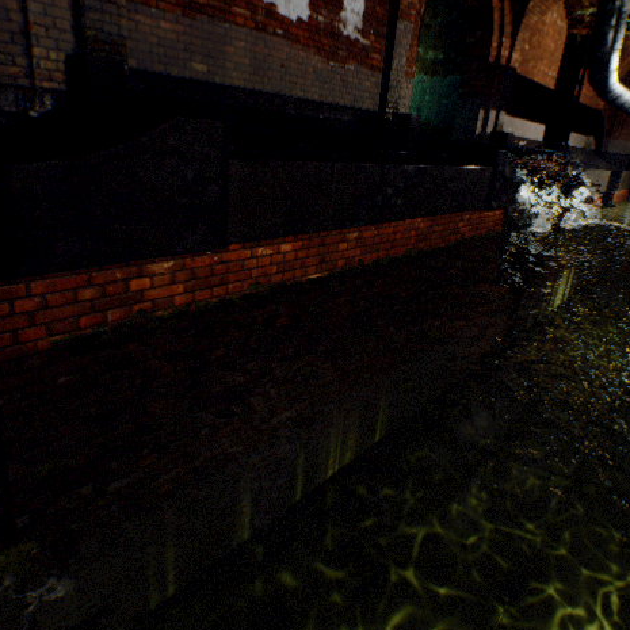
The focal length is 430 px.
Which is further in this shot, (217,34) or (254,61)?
(254,61)

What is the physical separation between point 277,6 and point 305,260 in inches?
151

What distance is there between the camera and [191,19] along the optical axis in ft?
16.1

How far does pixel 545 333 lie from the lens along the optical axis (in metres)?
11.8

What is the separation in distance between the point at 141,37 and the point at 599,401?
11.3 meters

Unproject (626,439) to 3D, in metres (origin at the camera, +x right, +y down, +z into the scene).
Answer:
(6.60, 2.60, 8.94)

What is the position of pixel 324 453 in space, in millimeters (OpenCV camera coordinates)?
(157, 1791, 5977)

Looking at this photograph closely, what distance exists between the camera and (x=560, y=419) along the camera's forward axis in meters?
9.11

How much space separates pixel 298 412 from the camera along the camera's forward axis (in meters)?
5.25

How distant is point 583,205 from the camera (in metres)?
11.8

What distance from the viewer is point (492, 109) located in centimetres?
1047

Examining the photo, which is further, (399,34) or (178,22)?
(399,34)

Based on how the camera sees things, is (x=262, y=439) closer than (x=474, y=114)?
Yes

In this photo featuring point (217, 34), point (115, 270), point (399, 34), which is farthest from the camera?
point (399, 34)

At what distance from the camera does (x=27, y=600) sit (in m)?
3.70

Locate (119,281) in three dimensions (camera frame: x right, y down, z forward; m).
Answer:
(-1.36, -0.26, 3.18)

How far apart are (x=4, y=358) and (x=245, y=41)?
186 inches

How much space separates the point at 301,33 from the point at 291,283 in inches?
161

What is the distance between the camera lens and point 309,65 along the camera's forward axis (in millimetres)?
6248

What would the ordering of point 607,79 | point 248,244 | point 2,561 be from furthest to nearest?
point 607,79 > point 248,244 > point 2,561

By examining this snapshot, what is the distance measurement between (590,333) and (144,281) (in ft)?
44.6

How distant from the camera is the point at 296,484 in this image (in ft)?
18.8

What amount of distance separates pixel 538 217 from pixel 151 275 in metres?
9.03
